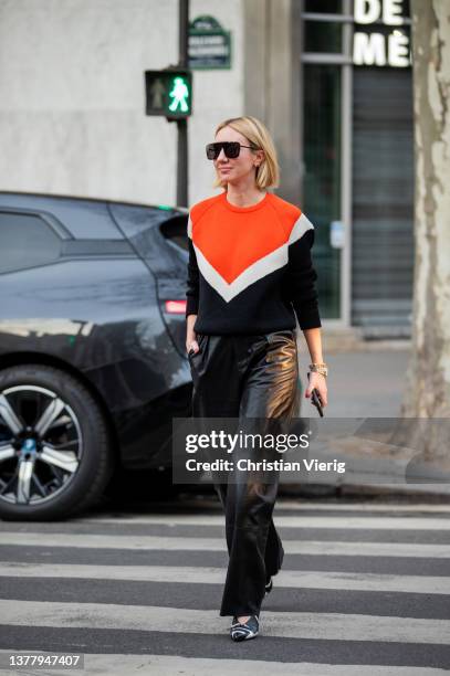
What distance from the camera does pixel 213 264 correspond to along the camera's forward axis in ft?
18.3

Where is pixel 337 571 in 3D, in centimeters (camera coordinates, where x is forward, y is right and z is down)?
(678, 49, 101)

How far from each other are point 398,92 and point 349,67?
2.21 ft

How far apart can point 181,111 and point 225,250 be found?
21.9 feet

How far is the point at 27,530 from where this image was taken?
7.80m

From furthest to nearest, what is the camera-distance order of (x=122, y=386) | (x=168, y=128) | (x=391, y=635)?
1. (x=168, y=128)
2. (x=122, y=386)
3. (x=391, y=635)

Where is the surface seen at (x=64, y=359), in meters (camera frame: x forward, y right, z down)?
(7.98, -0.82, 0.11)

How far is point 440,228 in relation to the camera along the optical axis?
10023 mm

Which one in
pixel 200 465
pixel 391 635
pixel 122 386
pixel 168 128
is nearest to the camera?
pixel 391 635

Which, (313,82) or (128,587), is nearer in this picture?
(128,587)

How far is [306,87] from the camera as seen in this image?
685 inches

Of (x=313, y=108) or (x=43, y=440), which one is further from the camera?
(x=313, y=108)

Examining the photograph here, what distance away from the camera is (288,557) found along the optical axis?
7.12 meters

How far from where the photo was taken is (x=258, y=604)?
216 inches

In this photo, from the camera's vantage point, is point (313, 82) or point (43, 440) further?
point (313, 82)

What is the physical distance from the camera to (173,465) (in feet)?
26.1

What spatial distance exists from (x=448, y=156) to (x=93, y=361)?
316 cm

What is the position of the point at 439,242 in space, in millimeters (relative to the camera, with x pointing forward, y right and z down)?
(10031, 1376, -613)

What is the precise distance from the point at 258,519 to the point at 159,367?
2.50 meters

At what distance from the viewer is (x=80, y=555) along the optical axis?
7172mm

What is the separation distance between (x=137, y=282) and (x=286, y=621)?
2732mm

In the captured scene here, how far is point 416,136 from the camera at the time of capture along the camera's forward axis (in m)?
10.2

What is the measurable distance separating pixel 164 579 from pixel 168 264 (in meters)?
2.05
